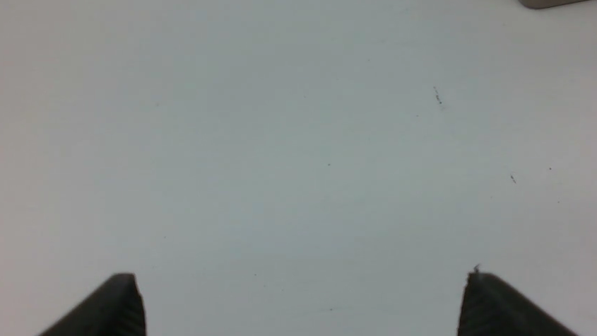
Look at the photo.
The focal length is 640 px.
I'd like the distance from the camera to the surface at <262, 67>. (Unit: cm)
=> 40.7 centimeters
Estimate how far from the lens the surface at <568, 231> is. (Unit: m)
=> 0.287 meters
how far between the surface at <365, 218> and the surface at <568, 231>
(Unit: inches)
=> 3.6 inches
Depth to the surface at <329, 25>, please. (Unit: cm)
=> 43.0 centimeters
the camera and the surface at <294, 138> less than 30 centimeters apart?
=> no
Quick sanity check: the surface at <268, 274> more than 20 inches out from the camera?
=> no
